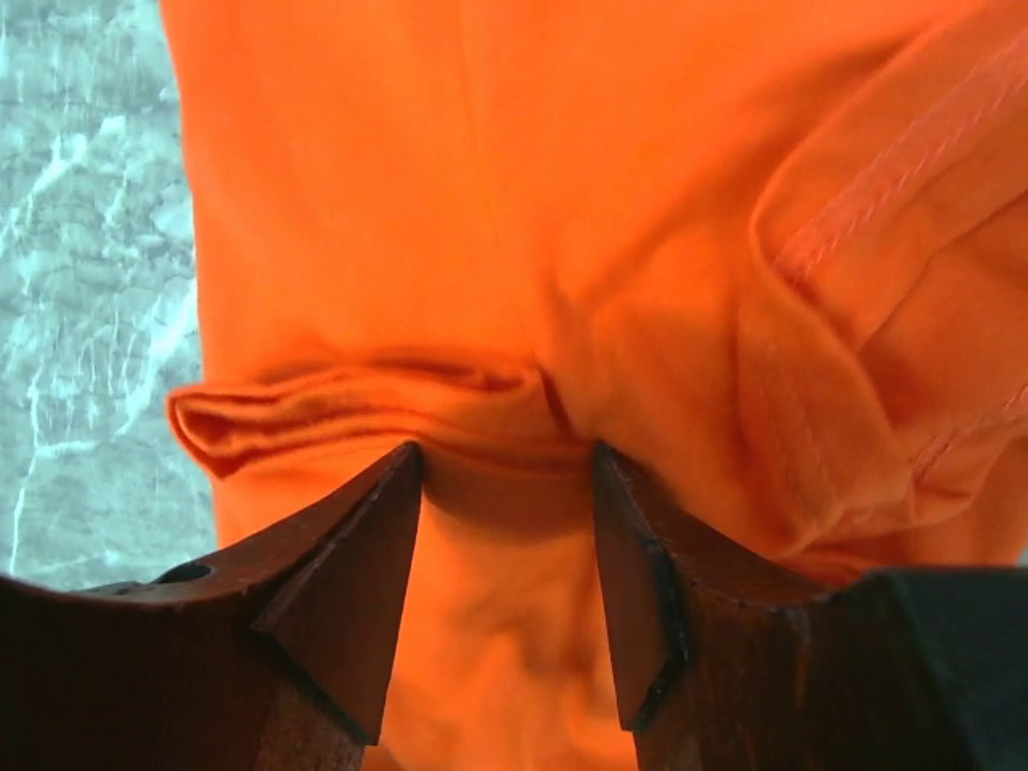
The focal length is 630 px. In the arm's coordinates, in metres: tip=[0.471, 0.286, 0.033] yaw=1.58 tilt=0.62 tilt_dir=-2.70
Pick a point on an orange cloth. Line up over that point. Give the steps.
Orange cloth: pixel (712, 240)
Spot straight below the gripper: (504, 460)
Offset right in the image ≈ 0.043 m
Offset up in the image ≈ 0.052 m
Image right, in the arm's axes = (cos(yaw), sin(yaw)) = (cos(1.58), sin(1.58)) = (-0.009, 1.000)
Image up, in the arm's axes = (-sin(yaw), cos(yaw)) = (-1.000, -0.009)
Move = offset right · image right + offset up · image up = 0.043 · (-0.009, 1.000) + 0.052 · (-1.000, -0.009) = (-0.052, 0.043) m
New position = tip + move = (0.471, 0.286) + (-0.052, 0.043) = (0.419, 0.329) m
Distance to move = √((-0.052)² + 0.043²) = 0.067 m
Lined up before the move (within 0.02 m)? 0.067 ≥ 0.02, so no
